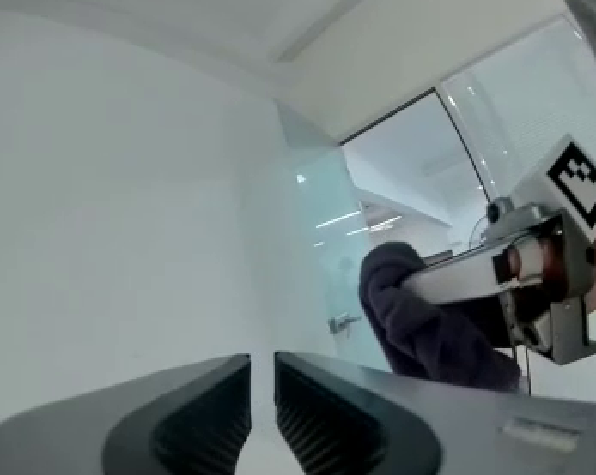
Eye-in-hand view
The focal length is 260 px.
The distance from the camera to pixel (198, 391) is 7 centimetres.
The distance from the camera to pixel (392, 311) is 16 centimetres.
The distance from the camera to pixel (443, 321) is 16 centimetres.
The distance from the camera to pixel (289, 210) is 152 centimetres.
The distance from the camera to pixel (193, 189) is 105 centimetres.
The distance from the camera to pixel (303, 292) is 138 centimetres.
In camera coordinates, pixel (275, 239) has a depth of 135 centimetres.
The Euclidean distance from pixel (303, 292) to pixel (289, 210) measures 48 centimetres.
